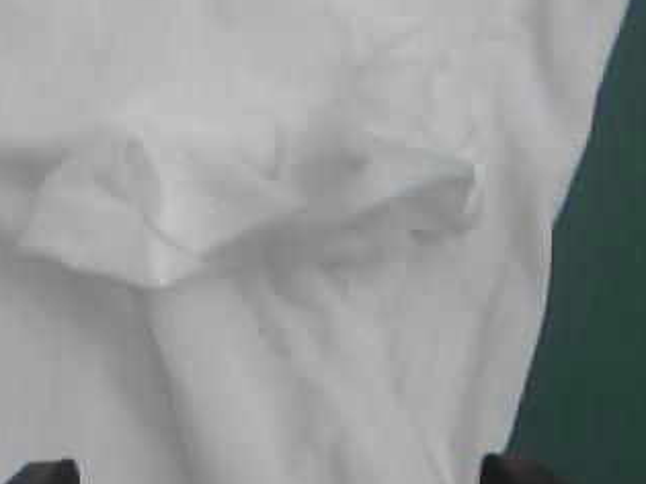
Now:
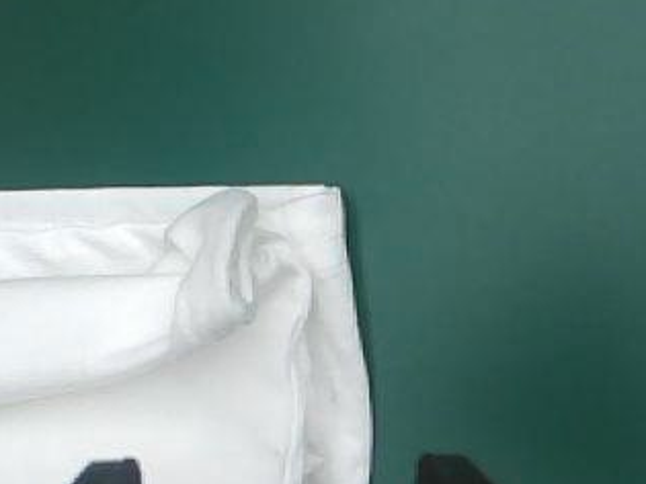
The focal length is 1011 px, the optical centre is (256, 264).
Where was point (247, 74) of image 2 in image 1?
out of view
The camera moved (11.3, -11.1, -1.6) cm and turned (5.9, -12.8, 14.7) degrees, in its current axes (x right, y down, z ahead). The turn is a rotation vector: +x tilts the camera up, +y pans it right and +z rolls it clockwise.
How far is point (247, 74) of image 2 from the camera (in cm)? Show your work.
Same point in image 1: out of view, so can't triangulate
Estimated depth ~ 29.2 cm
